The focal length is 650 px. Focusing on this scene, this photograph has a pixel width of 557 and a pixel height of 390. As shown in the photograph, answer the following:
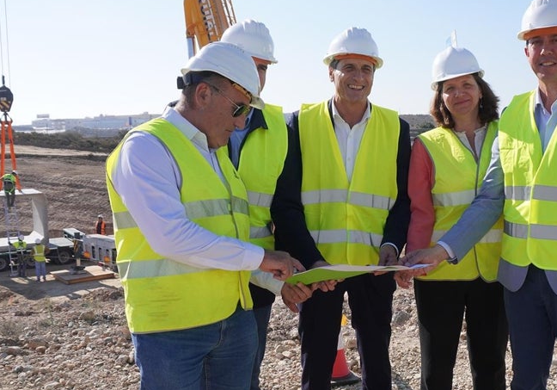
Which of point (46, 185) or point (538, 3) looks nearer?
point (538, 3)

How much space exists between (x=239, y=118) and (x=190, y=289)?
0.77 metres

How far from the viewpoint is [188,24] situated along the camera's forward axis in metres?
11.6

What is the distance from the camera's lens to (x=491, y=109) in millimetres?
3570

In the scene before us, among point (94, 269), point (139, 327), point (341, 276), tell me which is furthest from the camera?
point (94, 269)

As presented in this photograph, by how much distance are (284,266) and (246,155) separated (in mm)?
726

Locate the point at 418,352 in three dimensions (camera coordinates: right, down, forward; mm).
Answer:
(1225, 1379, 5583)

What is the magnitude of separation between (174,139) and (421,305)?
5.52 feet

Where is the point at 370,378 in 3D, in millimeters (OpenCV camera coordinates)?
(499, 995, 3482)

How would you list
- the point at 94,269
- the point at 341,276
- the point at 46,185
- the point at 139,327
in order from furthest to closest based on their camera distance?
the point at 46,185
the point at 94,269
the point at 341,276
the point at 139,327

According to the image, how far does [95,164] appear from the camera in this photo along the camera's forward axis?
35.2m

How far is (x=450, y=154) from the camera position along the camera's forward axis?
3.47m

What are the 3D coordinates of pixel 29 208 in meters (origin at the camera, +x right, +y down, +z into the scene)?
(-9.38, 0.52, 25.44)

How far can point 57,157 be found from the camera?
3619 centimetres

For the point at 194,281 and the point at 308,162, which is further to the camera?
the point at 308,162

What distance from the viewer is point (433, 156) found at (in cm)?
350

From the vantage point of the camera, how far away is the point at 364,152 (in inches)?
136

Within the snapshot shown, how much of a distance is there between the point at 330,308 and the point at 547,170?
131 centimetres

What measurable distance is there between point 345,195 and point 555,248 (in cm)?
110

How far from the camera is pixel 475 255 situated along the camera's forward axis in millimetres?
3376

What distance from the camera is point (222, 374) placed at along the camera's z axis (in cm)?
297

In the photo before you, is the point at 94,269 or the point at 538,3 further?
the point at 94,269

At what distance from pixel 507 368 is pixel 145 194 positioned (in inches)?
147
